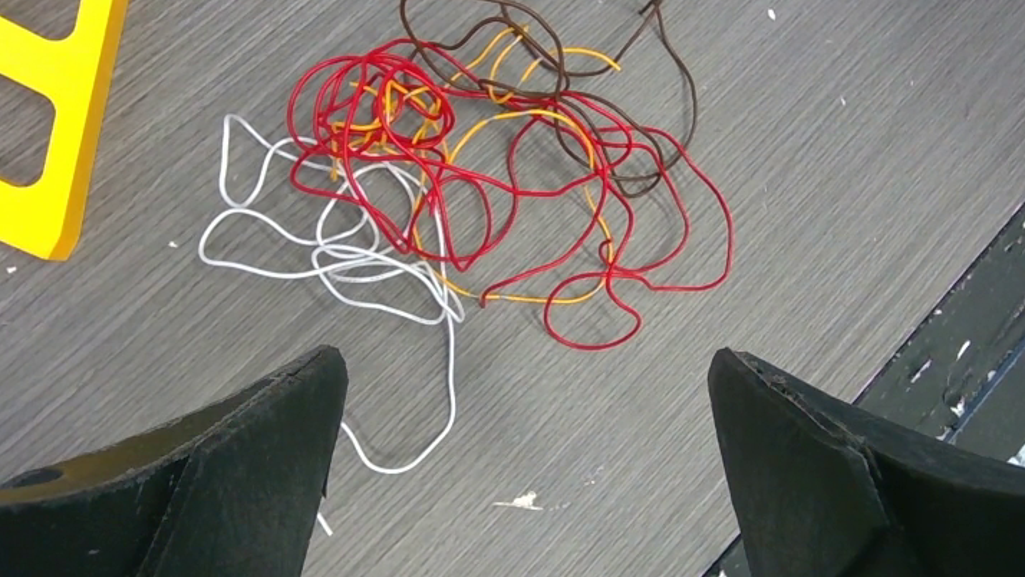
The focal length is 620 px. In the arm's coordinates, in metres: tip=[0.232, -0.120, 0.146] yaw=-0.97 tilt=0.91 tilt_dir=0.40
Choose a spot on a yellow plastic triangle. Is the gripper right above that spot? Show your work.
Yellow plastic triangle: pixel (30, 217)
Spot straight below the gripper: (461, 327)
Offset right in the image ≈ -0.159 m
Offset up in the image ≈ 0.044 m
Image right, in the arm's axes = (cos(yaw), sin(yaw)) = (cos(-0.97), sin(-0.97)) = (0.565, -0.825)
Image up, in the arm's axes = (-sin(yaw), cos(yaw)) = (0.825, 0.565)
Move = offset right × image right + offset up × image up = -0.159 × (0.565, -0.825) + 0.044 × (0.825, 0.565) = (-0.054, 0.156) m
New position = tip + move = (0.232, -0.120) + (-0.054, 0.156) = (0.178, 0.036) m
Distance to move = √((-0.054)² + 0.156²) = 0.165 m
Lined up (within 0.02 m)? 0.165 ≥ 0.02, so no
